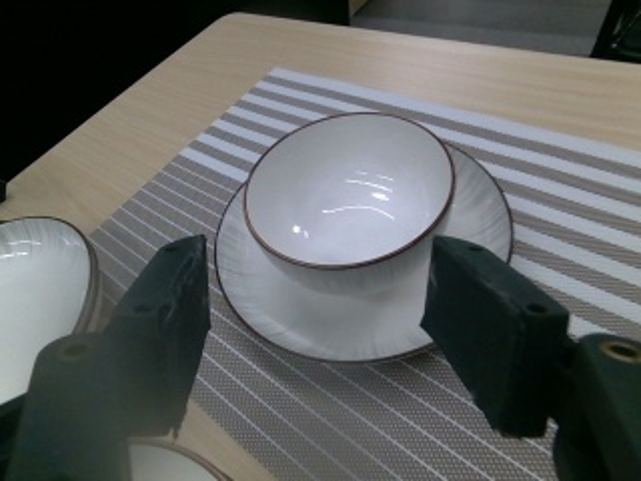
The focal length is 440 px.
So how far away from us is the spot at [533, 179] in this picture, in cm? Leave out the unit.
31
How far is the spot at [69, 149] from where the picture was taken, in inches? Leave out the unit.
18
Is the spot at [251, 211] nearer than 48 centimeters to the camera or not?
yep
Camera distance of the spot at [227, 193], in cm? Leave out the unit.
36
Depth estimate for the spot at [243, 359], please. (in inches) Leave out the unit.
10
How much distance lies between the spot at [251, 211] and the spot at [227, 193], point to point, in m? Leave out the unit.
0.13
